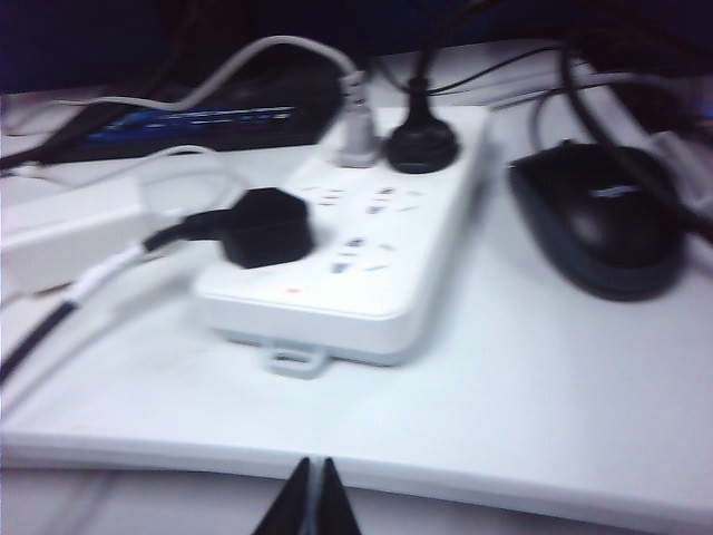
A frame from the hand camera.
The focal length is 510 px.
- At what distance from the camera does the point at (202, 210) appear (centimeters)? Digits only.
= 29.6
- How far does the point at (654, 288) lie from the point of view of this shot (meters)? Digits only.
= 0.194
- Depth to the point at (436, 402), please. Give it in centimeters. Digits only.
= 16.9
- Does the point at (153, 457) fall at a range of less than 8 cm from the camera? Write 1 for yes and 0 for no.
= 0
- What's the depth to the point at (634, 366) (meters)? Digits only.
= 0.171
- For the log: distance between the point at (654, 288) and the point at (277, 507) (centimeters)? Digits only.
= 17.1
